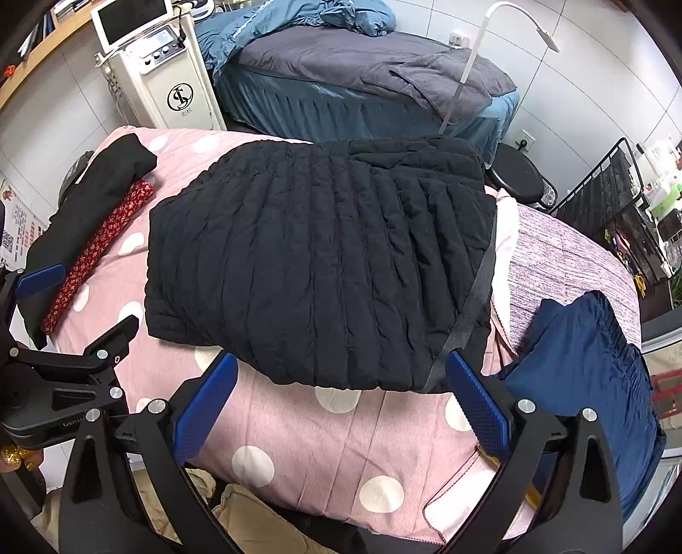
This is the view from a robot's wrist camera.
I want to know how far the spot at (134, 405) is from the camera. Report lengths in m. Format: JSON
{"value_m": 0.338}
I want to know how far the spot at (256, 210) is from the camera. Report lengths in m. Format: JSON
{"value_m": 0.242}
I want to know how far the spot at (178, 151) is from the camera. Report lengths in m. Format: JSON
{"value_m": 0.581}
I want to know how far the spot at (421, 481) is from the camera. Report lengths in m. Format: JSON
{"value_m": 0.318}
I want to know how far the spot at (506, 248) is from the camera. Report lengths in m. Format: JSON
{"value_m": 0.441}
